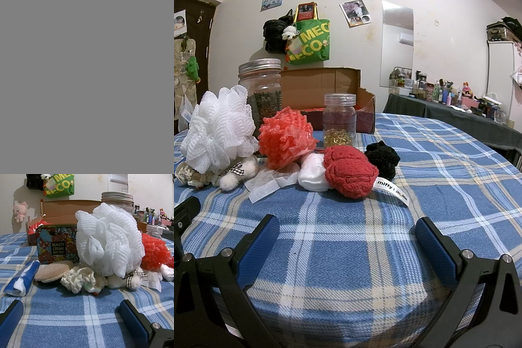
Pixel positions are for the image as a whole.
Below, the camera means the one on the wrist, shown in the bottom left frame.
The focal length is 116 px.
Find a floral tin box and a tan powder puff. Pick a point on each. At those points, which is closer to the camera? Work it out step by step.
Floral tin box: at (56, 244), depth ≈ 17.8 cm
Tan powder puff: at (51, 272), depth ≈ 13.9 cm
Depths: 13.9 < 17.8
Closer: tan powder puff
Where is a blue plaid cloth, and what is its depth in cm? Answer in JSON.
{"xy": [63, 326], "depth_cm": 9.1}
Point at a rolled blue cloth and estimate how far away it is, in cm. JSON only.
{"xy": [23, 279], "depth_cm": 12.7}
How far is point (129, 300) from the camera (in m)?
0.115
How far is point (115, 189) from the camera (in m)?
1.159
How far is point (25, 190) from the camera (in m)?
1.123
